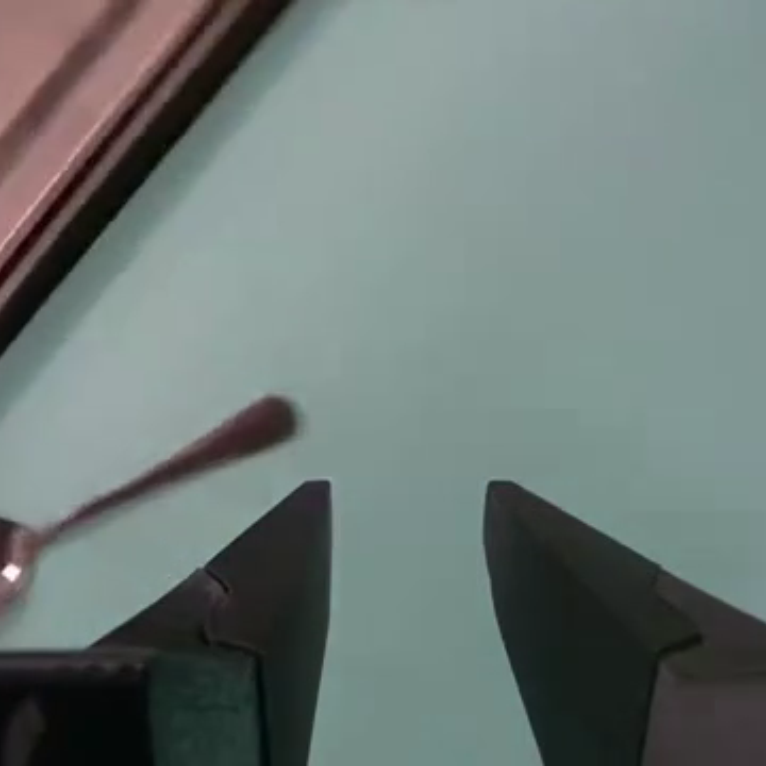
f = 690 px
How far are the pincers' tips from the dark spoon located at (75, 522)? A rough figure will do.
19 cm
